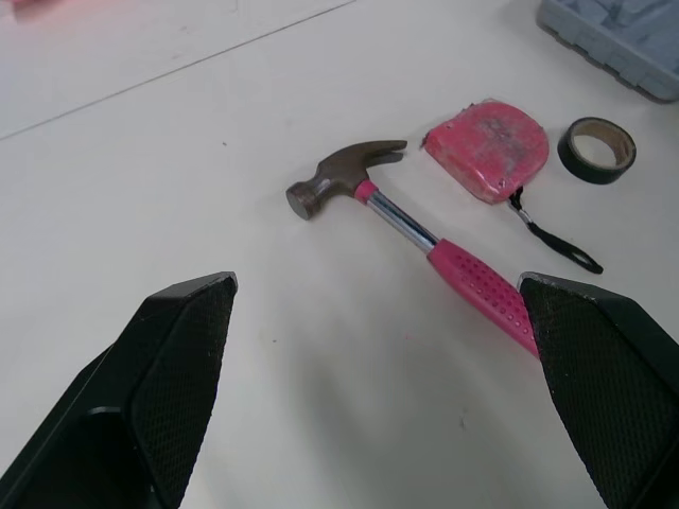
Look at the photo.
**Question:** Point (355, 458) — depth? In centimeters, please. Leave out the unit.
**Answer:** 17.6

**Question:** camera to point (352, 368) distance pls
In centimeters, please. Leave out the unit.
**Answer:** 19.3

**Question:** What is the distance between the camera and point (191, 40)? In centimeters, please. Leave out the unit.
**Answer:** 28.5

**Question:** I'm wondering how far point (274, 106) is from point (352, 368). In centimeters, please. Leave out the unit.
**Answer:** 16.7

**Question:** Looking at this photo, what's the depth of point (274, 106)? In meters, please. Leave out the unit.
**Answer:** 0.261

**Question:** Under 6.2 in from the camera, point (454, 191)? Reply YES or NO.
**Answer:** NO.

